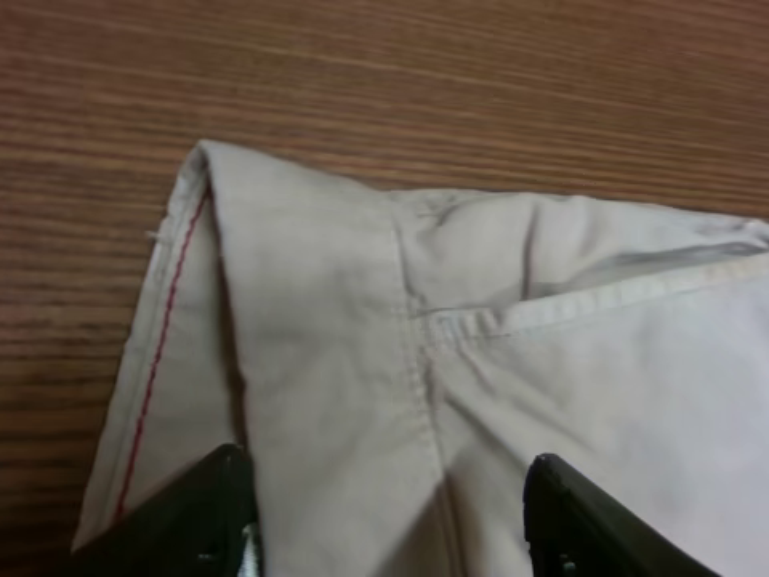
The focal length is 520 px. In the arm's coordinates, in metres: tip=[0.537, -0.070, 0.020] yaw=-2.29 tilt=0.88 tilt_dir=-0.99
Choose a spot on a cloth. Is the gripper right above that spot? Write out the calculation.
Cloth: pixel (431, 335)
Spot straight below the gripper: (357, 477)
Offset right in the picture ~ 0.018 m
Offset up in the picture ~ 0.034 m
Picture right, in the arm's axes = (cos(yaw), sin(yaw)) = (cos(-2.29), sin(-2.29)) = (-0.659, -0.752)
Picture up, in the arm's axes = (-sin(yaw), cos(yaw)) = (0.752, -0.659)
Move = offset right * picture right + offset up * picture up = 0.018 * (-0.659, -0.752) + 0.034 * (0.752, -0.659) = (0.014, -0.036) m
Target = tip + move = (0.537, -0.070) + (0.014, -0.036) = (0.551, -0.106) m
Length of the move = sqrt(0.014**2 + (-0.036)**2) = 0.039 m
Lined up (within 0.02 m)? 0.039 >= 0.02, so no
